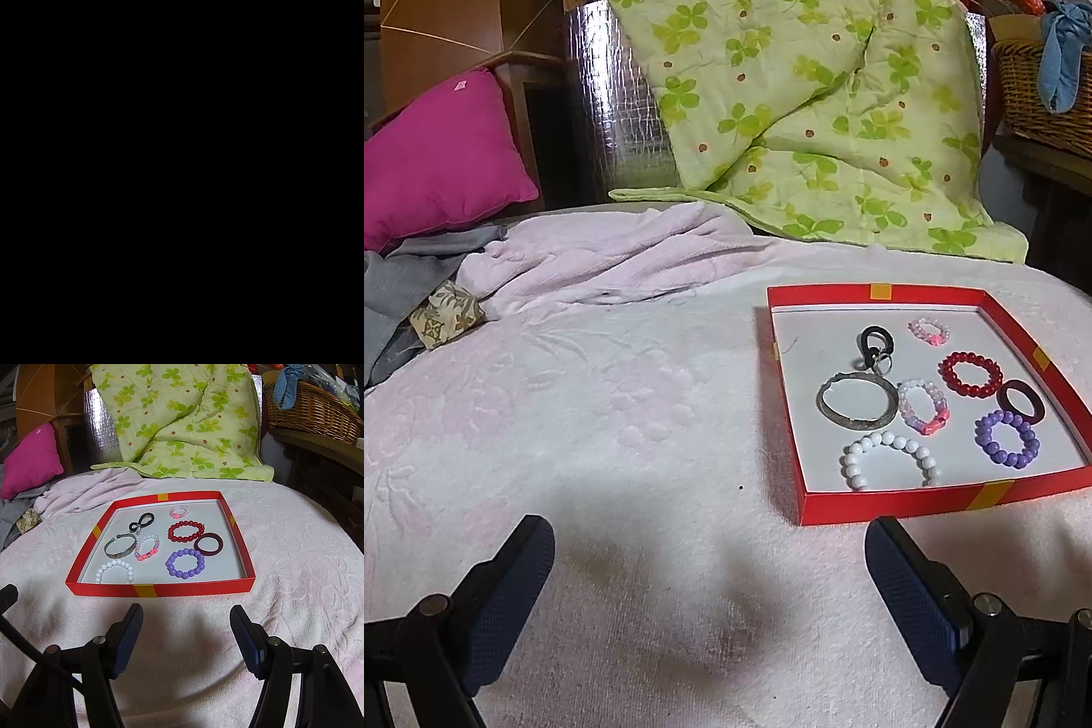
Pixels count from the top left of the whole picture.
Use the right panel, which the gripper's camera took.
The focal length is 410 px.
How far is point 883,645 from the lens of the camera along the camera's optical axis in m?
0.16

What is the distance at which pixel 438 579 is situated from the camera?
191 millimetres

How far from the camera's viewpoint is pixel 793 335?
393 millimetres

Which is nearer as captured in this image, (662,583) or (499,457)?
(662,583)

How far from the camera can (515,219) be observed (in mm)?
672

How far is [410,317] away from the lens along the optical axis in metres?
0.46

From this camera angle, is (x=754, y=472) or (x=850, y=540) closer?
(x=850, y=540)

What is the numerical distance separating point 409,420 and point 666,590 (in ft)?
1.12

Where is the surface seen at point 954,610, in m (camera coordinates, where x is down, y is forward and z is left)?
(0.049, 0.064, -0.048)

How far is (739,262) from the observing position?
579 millimetres

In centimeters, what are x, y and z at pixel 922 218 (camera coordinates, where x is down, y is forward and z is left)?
(-29.6, 72.0, -38.7)

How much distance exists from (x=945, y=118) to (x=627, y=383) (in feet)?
3.06

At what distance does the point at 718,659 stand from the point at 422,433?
0.34 m

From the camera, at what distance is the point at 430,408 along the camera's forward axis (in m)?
0.35

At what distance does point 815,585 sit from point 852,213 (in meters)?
0.69

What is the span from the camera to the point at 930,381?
1.035ft

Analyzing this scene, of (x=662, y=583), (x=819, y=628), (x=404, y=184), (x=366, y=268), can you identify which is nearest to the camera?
(x=819, y=628)

